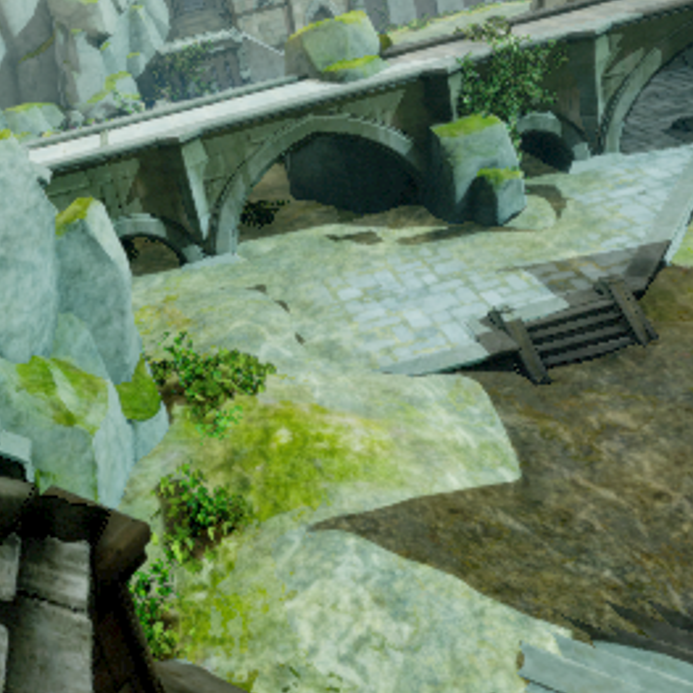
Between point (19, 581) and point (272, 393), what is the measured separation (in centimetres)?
1656

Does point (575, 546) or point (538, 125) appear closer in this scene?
point (575, 546)

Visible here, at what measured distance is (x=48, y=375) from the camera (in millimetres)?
16576

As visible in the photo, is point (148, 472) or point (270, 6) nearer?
point (148, 472)

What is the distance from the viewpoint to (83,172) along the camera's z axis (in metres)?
26.9

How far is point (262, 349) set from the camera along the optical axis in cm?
2339

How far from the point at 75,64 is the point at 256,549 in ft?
143

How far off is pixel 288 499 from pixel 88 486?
13.1ft

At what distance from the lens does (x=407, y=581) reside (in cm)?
1595

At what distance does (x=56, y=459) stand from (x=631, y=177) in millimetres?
22310

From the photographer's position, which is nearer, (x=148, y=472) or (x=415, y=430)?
(x=148, y=472)

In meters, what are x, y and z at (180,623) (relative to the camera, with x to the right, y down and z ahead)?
(-3.04, 4.80, 15.43)

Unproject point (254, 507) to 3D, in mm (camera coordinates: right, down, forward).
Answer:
(-1964, 3116, 17373)

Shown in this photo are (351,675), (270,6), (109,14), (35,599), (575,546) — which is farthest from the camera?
(270,6)

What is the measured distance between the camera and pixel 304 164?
32.3 m

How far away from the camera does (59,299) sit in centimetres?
1767

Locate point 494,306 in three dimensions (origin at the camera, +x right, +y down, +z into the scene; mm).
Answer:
(3759, -1207, 23587)

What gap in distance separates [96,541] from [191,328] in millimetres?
21559

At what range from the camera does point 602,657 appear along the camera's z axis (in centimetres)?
1498

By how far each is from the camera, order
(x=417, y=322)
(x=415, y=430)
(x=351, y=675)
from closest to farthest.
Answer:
(x=351, y=675), (x=415, y=430), (x=417, y=322)

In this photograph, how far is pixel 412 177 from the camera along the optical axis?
32231 mm

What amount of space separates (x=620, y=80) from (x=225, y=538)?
73.6 ft

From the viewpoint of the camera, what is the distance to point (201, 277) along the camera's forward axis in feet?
94.0
